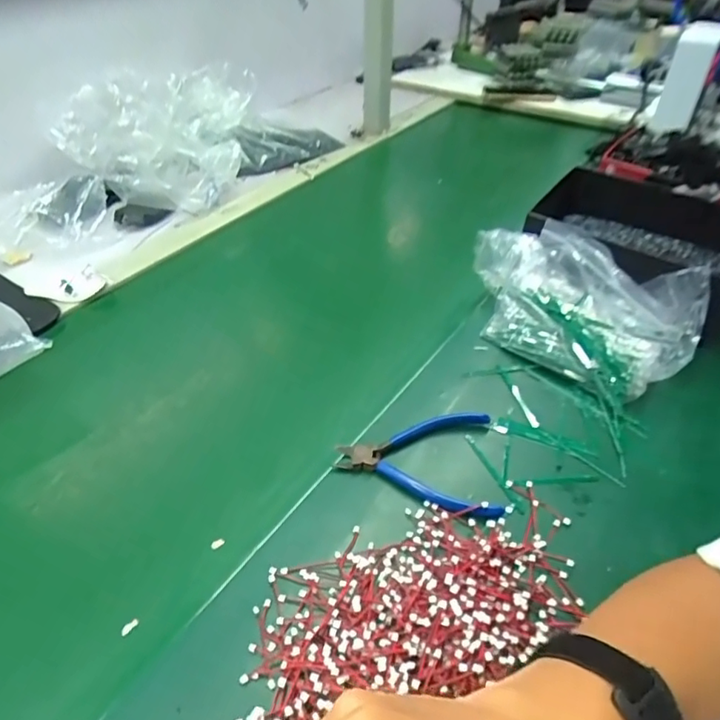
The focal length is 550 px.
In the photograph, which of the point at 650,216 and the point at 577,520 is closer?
the point at 577,520

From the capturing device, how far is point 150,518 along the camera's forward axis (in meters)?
0.497

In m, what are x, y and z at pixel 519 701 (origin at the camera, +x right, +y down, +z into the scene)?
(0.066, 0.142, 0.227)

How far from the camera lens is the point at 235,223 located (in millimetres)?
873

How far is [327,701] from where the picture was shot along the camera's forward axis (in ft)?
1.100

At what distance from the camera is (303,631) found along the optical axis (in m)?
0.369

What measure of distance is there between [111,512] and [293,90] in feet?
4.102

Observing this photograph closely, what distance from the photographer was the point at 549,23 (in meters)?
1.471

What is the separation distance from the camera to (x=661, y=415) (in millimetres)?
533

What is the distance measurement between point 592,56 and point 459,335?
1074 millimetres

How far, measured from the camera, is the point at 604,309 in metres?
0.573

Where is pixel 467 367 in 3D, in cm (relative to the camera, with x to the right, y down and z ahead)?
(11.1, 0.8, 56.8)

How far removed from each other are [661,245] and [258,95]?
114.9 centimetres

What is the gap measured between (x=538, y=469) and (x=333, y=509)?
0.183 metres

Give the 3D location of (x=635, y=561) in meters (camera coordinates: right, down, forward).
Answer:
(0.213, 0.155, 0.421)

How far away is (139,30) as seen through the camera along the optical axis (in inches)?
51.81

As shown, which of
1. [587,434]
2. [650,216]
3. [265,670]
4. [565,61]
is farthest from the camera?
[565,61]

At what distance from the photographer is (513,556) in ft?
1.354

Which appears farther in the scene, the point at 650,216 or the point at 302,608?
the point at 650,216

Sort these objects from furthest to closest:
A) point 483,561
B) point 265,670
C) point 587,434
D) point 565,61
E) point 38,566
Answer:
1. point 565,61
2. point 587,434
3. point 38,566
4. point 483,561
5. point 265,670

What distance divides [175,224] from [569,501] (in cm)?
66.7

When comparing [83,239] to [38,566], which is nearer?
[38,566]

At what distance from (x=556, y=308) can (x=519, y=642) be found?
1.135 ft
